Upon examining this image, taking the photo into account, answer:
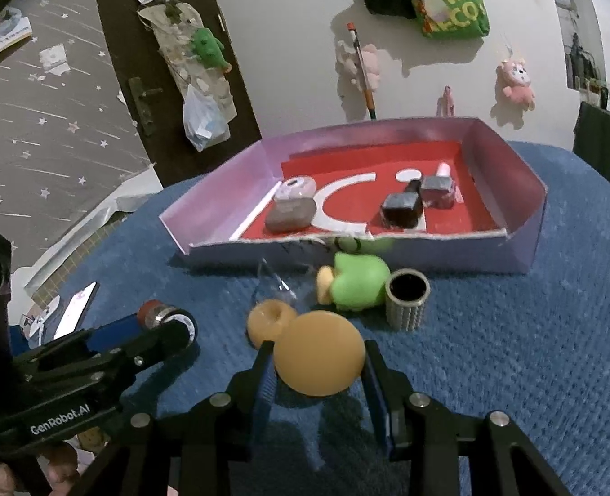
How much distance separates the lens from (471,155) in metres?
0.30

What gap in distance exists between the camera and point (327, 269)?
0.582 feet

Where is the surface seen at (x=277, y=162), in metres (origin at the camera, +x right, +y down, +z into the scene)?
(-0.043, -0.134, 0.415)

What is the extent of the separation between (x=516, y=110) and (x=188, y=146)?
5.094 ft

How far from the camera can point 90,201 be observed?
636 mm

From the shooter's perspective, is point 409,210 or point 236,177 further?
point 236,177

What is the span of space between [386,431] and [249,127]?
1626mm

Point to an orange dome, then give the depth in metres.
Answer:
[319,353], 0.103 metres

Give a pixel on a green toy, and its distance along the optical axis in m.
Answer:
(358, 288), 0.157 m

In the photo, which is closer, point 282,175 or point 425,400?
point 425,400

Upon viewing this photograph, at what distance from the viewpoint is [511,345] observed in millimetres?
119

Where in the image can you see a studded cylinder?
[407,299]

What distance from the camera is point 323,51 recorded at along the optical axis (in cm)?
114.4

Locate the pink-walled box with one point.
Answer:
(524, 218)

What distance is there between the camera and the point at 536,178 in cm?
12.8

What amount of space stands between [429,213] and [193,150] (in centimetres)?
111.6

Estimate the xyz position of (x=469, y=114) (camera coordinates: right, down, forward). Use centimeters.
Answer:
(79.6, -69.0, 107.9)

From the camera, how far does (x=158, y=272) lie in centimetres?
30.3

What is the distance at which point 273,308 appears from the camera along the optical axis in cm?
17.8

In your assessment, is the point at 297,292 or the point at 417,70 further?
the point at 417,70

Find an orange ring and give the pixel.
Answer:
[268,324]

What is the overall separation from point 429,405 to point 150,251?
40.0cm
